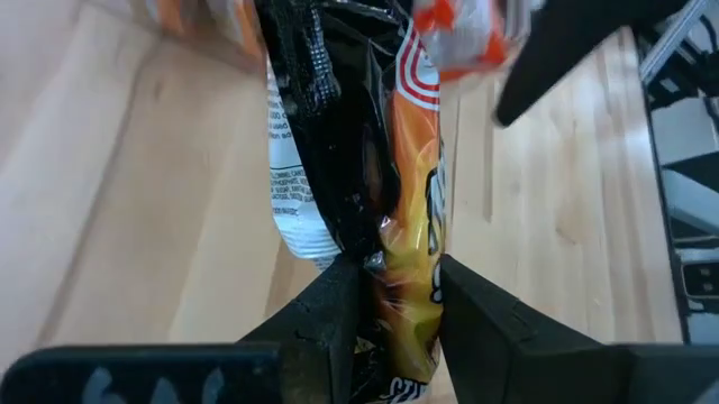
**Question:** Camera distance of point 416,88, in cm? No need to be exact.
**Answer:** 9 cm

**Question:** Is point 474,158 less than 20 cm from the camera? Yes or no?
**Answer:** no

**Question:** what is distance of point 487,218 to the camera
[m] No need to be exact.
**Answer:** 0.31 m

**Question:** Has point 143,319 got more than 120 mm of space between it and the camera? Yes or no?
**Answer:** yes

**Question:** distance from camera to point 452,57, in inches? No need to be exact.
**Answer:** 8 in

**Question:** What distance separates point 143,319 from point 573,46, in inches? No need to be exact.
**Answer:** 8 in

